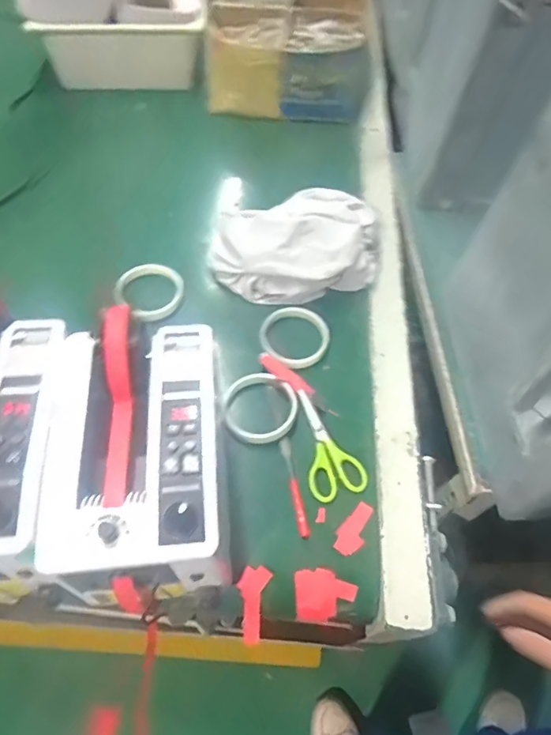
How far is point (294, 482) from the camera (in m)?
0.53
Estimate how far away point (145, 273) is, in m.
0.65
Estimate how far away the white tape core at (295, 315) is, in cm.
63.5
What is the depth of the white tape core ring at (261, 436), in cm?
57.7
